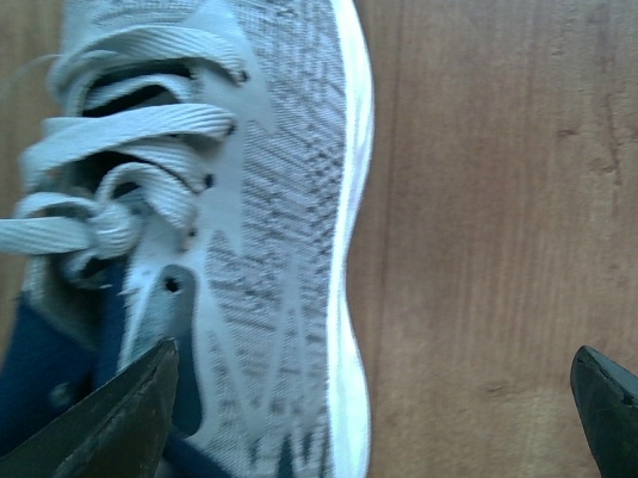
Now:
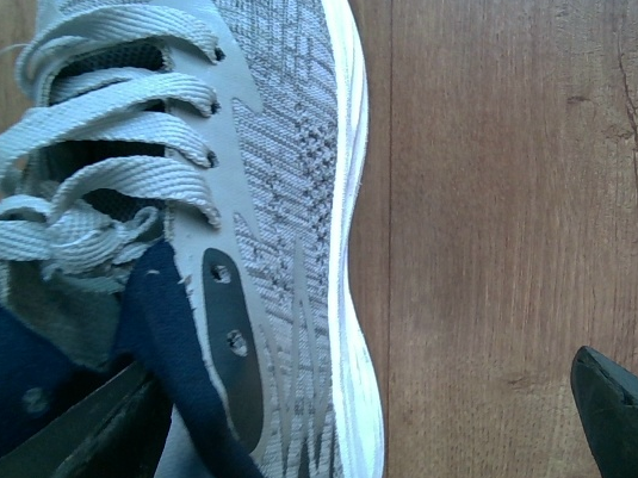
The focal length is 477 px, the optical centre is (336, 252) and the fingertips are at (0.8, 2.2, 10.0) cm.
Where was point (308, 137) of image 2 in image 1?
[317, 157]
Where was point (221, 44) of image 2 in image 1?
[247, 67]
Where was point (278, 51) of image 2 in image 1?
[297, 75]
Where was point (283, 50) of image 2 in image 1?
[301, 74]
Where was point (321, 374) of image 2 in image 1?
[311, 378]
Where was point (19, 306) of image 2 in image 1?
[51, 309]
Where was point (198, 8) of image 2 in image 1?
[227, 31]
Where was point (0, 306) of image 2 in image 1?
[34, 309]
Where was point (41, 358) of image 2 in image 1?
[68, 357]
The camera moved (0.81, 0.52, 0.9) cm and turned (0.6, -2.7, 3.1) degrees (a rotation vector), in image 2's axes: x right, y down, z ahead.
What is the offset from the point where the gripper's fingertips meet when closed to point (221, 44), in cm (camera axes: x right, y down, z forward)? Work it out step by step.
Same point in image 1: (247, 67)
Lens distortion: small
Corrected for the turn = (247, 67) rotated by (-0.6, 2.7, -3.1) degrees = (261, 79)
Parallax in x = 261 - 221 = 40 px
Pixels from centre = 261 - 336 = -75 px
Depth = (focal length * move right - pixels from centre * move ahead) / parallax = (477 * 0.81 - (-75) * 0.9) / 40 = (386.37 - (-67.5)) / 40 = 453.87 / 40 = 11.3 cm
Right of the camera = (x - centre x) * depth / focal length = (221 - 336) * 11.3 / 477 = -2.7 cm
Down from the camera = (y - centre y) * depth / focal length = (44 - 252) * 11.3 / 477 = -4.9 cm
Offset = (right, down, depth) - fingertips = (-2.7, -4.9, 11.3) - (0.8, 2.2, 10.0) = (-3.5, -7.1, 1.3) cm
Between the fingers? no
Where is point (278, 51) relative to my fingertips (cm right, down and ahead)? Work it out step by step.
Same point in image 1: (297, 75)
Lens distortion: small
Corrected for the turn = (297, 75) rotated by (-0.6, 2.7, -3.1) degrees = (310, 83)
Parallax in x = 310 - 278 = 32 px
Pixels from centre = 310 - 336 = -26 px
Depth = (focal length * move right - pixels from centre * move ahead) / parallax = (477 * 0.81 - (-26) * 0.9) / 32 = (386.37 - (-23.4)) / 32 = 409.77 / 32 = 12.8 cm
Right of the camera = (x - centre x) * depth / focal length = (278 - 336) * 12.8 / 477 = -1.6 cm
Down from the camera = (y - centre y) * depth / focal length = (51 - 252) * 12.8 / 477 = -5.4 cm
Offset = (right, down, depth) - fingertips = (-1.6, -5.4, 12.8) - (0.8, 2.2, 10.0) = (-2.4, -7.6, 2.8) cm
Between the fingers? no
